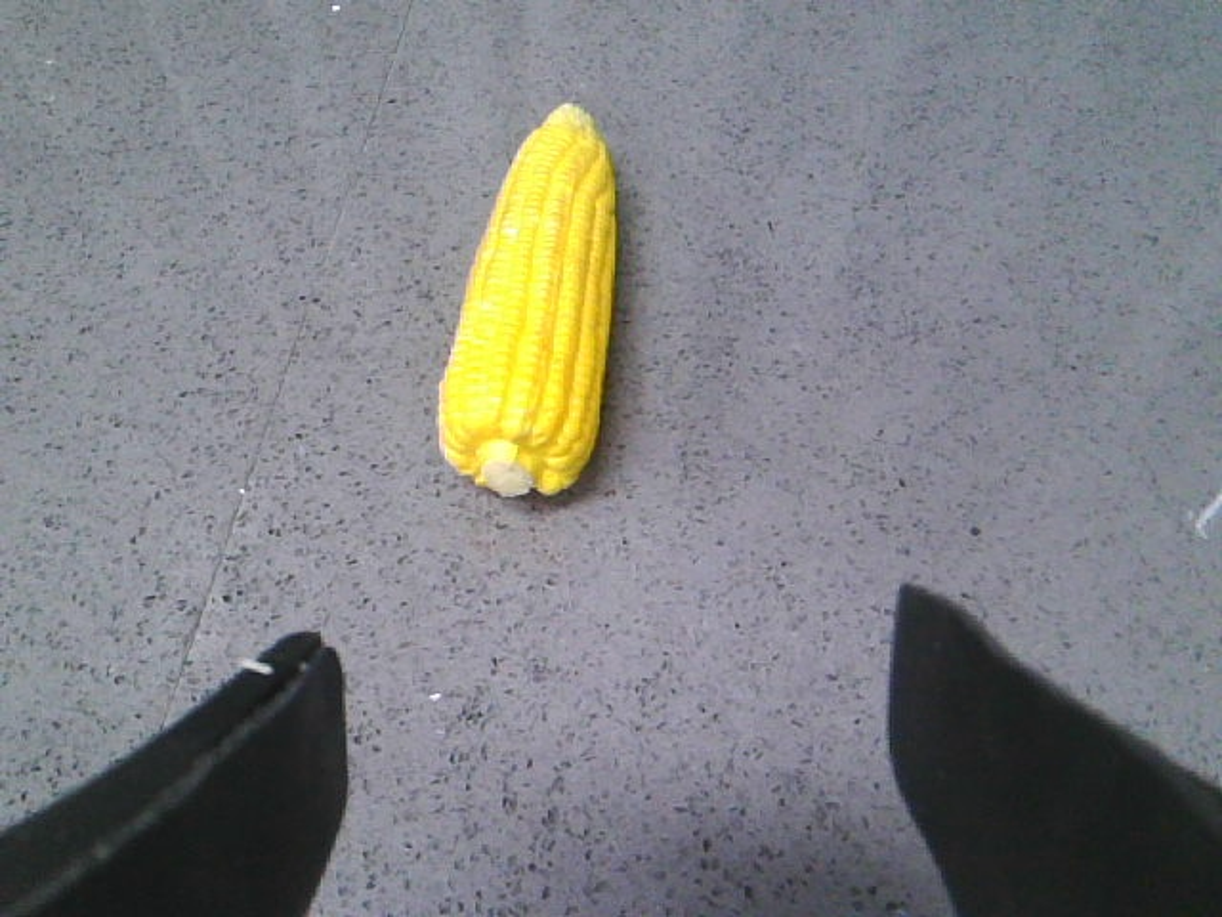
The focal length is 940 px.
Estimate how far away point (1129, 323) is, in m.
0.361
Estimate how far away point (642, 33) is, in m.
0.465
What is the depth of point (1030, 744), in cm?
8.4
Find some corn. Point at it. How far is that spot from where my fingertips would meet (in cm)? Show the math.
Where the fingertips would meet: pixel (629, 694), depth ≈ 11.7 cm
Corn: pixel (527, 354), depth ≈ 28.4 cm
Forward = object depth − fingertip depth = 28.4 − 11.7 = 16.7 cm
Right of the fingertips ≈ -2.6 cm
Down from the fingertips ≈ -5.7 cm
Straight-line distance = √(forward² + right² + down²) = √(16.7² + (-2.6)² + (-5.7)²) = 17.8 cm
